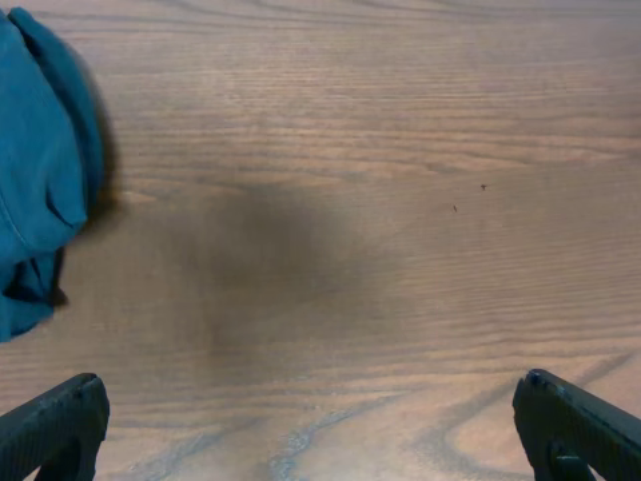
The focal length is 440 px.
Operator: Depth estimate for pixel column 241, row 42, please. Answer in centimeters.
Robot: around 44.1 centimeters
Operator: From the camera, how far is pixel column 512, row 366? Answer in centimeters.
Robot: around 33.5 centimeters
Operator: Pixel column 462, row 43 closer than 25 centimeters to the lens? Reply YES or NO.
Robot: NO
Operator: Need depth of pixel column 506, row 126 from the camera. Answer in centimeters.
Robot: around 43.2 centimeters
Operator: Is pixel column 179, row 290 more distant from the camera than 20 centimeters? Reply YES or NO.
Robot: YES
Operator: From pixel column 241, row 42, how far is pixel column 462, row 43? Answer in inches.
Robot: around 9.4 inches
